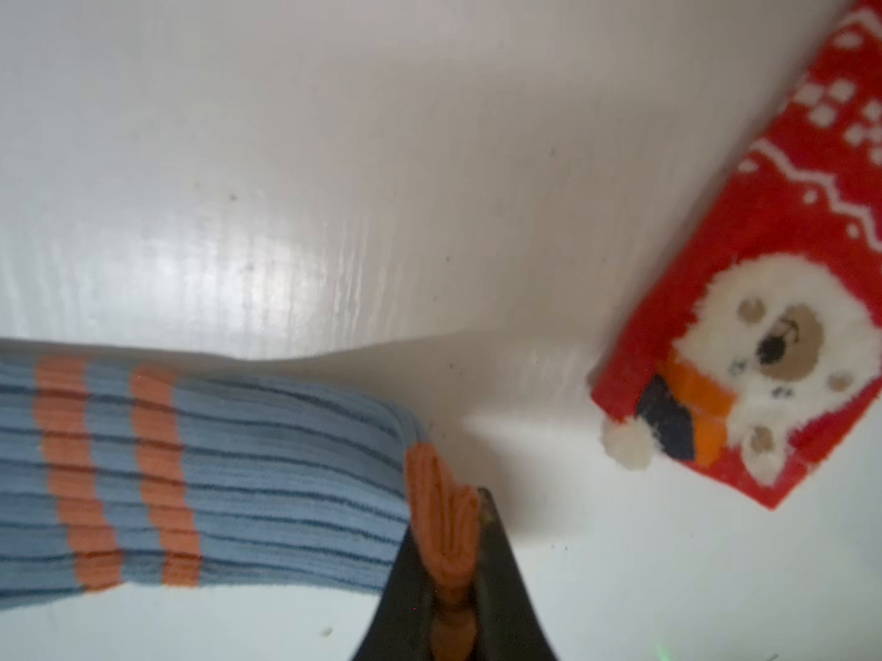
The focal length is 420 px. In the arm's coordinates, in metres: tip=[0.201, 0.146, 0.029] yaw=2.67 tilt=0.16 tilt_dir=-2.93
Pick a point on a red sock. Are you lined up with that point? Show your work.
Red sock: pixel (866, 227)
Where the gripper would land: (429, 445)
Error right in the image ≈ 0.101 m
Error up in the image ≈ 0.059 m
Image right, in the arm's axes = (cos(yaw), sin(yaw)) = (cos(2.67), sin(2.67)) = (-0.891, 0.454)
Image up, in the arm's axes = (-sin(yaw), cos(yaw)) = (-0.454, -0.891)
Move = error right × image right + error up × image up = 0.101 × (-0.891, 0.454) + 0.059 × (-0.454, -0.891) = (-0.117, -0.007) m
Goal = tip + move = (0.201, 0.146) + (-0.117, -0.007) = (0.084, 0.139) m
Distance to move = √((-0.117)² + (-0.007)²) = 0.117 m
Lined up (within 0.02 m)? 0.117 ≥ 0.02, so no
